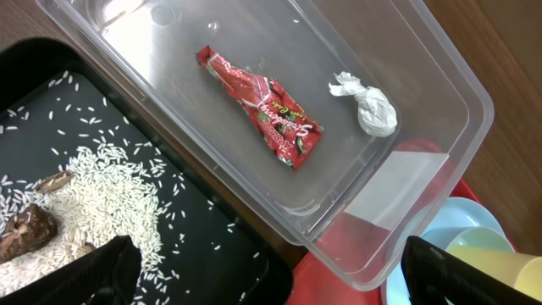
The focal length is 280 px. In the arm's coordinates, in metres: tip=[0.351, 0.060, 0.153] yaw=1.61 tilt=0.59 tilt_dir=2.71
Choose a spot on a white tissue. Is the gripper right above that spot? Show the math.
White tissue: at (377, 115)
Going straight down, the gripper lands at: (216, 201)
Error right in the picture ~ 0.151 m
Error up in the picture ~ 0.084 m
Picture right, in the arm's axes = (cos(yaw), sin(yaw)) = (cos(1.61), sin(1.61)) = (-0.039, 0.999)
Picture up, in the arm's axes = (-sin(yaw), cos(yaw)) = (-0.999, -0.039)
Move = error right * picture right + error up * picture up = 0.151 * (-0.039, 0.999) + 0.084 * (-0.999, -0.039) = (-0.090, 0.148) m
Target = tip + move = (0.351, 0.060) + (-0.090, 0.148) = (0.261, 0.208) m
Length of the move = sqrt((-0.090)**2 + 0.148**2) = 0.173 m
Lined up (within 0.02 m)? 0.173 >= 0.02, so no
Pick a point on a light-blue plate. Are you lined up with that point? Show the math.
Light-blue plate: at (461, 213)
Going straight down, the gripper lands at: (216, 201)
Error right in the picture ~ 0.289 m
Error up in the picture ~ -0.019 m
Picture right, in the arm's axes = (cos(yaw), sin(yaw)) = (cos(1.61), sin(1.61)) = (-0.039, 0.999)
Picture up, in the arm's axes = (-sin(yaw), cos(yaw)) = (-0.999, -0.039)
Move = error right * picture right + error up * picture up = 0.289 * (-0.039, 0.999) + (-0.019) * (-0.999, -0.039) = (0.008, 0.289) m
Target = tip + move = (0.351, 0.060) + (0.008, 0.289) = (0.359, 0.349) m
Length of the move = sqrt(0.008**2 + 0.289**2) = 0.289 m
Lined up (within 0.02 m)? 0.289 >= 0.02, so no
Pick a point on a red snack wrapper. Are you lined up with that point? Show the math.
Red snack wrapper: at (290, 131)
Going straight down, the gripper lands at: (216, 201)
Error right in the picture ~ 0.066 m
Error up in the picture ~ 0.065 m
Picture right, in the arm's axes = (cos(yaw), sin(yaw)) = (cos(1.61), sin(1.61)) = (-0.039, 0.999)
Picture up, in the arm's axes = (-sin(yaw), cos(yaw)) = (-0.999, -0.039)
Move = error right * picture right + error up * picture up = 0.066 * (-0.039, 0.999) + 0.065 * (-0.999, -0.039) = (-0.068, 0.063) m
Target = tip + move = (0.351, 0.060) + (-0.068, 0.063) = (0.283, 0.123) m
Length of the move = sqrt((-0.068)**2 + 0.063**2) = 0.093 m
Lined up (within 0.02 m)? 0.093 >= 0.02, so no
